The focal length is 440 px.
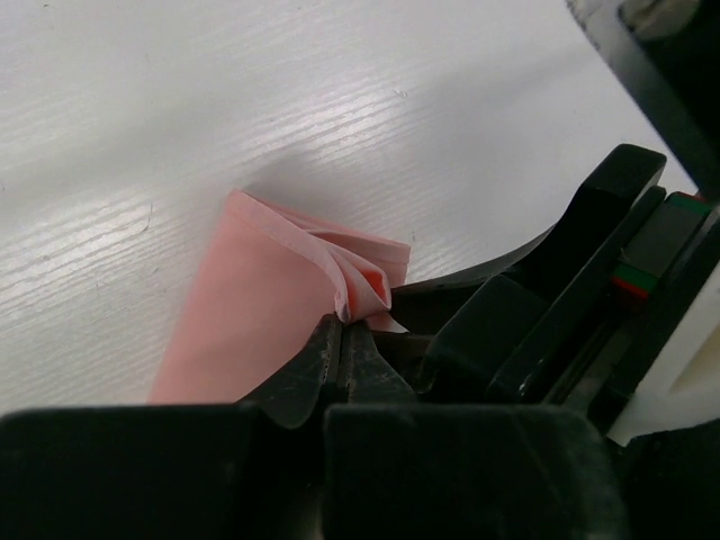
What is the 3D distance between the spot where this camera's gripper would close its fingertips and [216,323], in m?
0.057

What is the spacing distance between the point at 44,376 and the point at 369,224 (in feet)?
0.476

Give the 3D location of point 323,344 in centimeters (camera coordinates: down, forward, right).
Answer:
(1.8, 11.3, -1.0)

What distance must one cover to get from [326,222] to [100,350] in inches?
4.15

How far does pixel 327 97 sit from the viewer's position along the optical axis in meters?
0.191

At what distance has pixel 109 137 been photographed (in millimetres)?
165

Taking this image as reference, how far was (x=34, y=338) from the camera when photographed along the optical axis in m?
0.165

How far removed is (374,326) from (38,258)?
0.129 metres

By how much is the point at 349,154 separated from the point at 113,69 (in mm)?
97

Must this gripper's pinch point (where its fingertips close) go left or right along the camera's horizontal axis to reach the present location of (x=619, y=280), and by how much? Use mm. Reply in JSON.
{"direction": "right", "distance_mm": 52}

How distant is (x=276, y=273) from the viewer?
168 mm

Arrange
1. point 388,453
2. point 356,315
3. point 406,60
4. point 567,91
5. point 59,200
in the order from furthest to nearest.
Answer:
1. point 567,91
2. point 406,60
3. point 59,200
4. point 356,315
5. point 388,453

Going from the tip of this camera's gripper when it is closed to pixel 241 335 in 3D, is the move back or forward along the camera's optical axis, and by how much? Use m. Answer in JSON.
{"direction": "forward", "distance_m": 0.022}

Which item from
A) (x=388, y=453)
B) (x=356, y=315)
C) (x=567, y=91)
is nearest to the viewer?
(x=388, y=453)

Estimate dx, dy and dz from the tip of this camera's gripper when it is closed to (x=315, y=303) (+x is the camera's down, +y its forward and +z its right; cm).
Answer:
(-0.6, 1.8, -1.2)

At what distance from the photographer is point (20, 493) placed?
30 millimetres

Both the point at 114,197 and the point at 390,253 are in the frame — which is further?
the point at 390,253

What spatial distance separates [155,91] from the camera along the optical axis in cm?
16.9

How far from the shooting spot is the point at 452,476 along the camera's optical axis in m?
0.031

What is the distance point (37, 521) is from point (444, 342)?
0.060 meters

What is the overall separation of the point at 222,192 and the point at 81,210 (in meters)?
0.052

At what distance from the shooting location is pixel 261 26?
178mm

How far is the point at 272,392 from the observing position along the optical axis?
0.084m

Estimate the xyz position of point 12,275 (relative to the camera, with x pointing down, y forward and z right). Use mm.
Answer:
(0, 161, -129)

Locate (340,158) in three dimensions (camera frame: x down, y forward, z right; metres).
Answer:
(-0.053, 0.196, -0.010)

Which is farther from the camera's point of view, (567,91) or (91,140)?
(567,91)

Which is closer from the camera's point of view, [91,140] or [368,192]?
[91,140]
